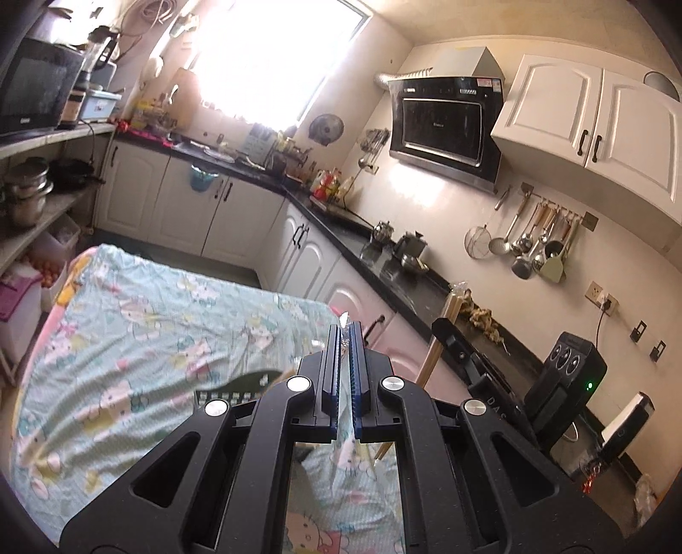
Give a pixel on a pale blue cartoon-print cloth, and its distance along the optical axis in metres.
x=141, y=324, 0.393 m
